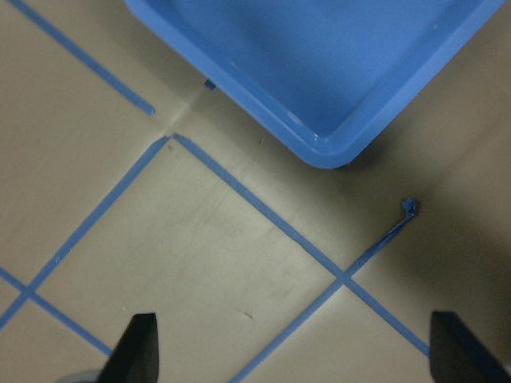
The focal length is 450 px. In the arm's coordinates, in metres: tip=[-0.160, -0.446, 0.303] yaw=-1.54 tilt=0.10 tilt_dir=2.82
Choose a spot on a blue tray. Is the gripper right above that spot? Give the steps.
Blue tray: at (321, 63)
Going straight down, the gripper lands at: (285, 149)
Offset right in the picture ~ 0.036 m
Offset up in the picture ~ 0.087 m
Picture right, in the arm's axes = (cos(yaw), sin(yaw)) = (cos(-1.54), sin(-1.54)) = (0.031, -1.000)
Picture up, in the arm's axes = (-sin(yaw), cos(yaw)) = (1.000, 0.031)
Move = offset right * picture right + offset up * picture up = 0.036 * (0.031, -1.000) + 0.087 * (1.000, 0.031) = (0.088, -0.033) m
Goal = tip + move = (-0.160, -0.446) + (0.088, -0.033) = (-0.072, -0.479) m
Length of the move = sqrt(0.088**2 + (-0.033)**2) = 0.094 m
Lined up (within 0.02 m)? 0.094 >= 0.02, so no
